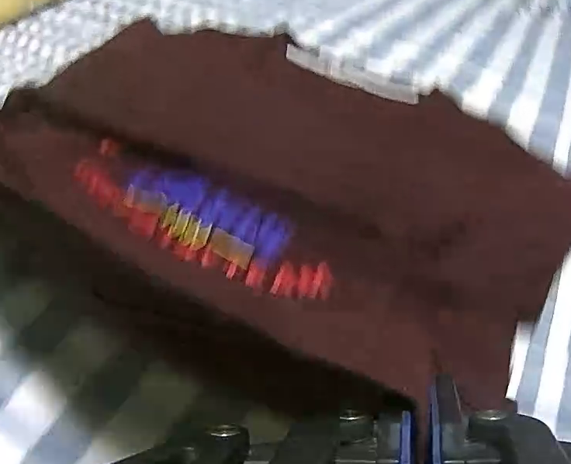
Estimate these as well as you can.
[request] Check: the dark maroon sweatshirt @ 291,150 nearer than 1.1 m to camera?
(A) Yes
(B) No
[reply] A
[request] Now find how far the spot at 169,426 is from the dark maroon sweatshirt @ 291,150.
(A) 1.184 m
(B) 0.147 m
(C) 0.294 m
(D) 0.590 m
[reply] C
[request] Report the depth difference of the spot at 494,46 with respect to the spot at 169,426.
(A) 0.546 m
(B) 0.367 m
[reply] A
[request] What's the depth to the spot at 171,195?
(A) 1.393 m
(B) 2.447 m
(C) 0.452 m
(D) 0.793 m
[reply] C
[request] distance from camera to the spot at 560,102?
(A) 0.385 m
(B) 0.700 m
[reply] B
